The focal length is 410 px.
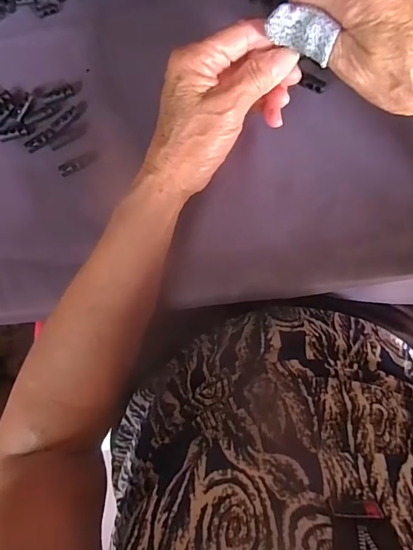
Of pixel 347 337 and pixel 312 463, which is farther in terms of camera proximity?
pixel 347 337

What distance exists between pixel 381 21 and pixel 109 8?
0.719 feet

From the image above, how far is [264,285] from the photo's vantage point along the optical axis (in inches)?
12.44

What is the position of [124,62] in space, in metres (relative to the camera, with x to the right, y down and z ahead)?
(-0.065, -0.169, 0.323)

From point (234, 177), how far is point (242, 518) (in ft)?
0.735

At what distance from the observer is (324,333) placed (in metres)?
0.325

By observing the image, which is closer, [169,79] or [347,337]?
[169,79]

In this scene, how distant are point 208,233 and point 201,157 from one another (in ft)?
0.227

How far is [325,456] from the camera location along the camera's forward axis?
23.7 centimetres

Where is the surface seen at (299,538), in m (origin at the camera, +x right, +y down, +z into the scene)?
(0.044, 0.126, 0.194)

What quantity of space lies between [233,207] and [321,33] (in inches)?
4.97

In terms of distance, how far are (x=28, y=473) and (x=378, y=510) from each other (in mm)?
212

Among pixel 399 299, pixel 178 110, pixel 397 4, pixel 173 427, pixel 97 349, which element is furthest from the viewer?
pixel 399 299

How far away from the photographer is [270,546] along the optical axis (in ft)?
0.620

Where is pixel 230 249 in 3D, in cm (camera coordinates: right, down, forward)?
(1.9, -2.0, 31.4)

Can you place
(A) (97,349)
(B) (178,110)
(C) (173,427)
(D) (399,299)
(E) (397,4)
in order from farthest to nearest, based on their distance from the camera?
(D) (399,299), (C) (173,427), (A) (97,349), (B) (178,110), (E) (397,4)

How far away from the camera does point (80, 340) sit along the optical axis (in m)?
0.278

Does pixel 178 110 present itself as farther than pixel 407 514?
Yes

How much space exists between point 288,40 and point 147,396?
31.1cm

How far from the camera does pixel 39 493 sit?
10.18 inches

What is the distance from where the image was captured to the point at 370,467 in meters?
0.233

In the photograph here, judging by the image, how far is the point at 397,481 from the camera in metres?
0.229

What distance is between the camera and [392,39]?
0.210 meters
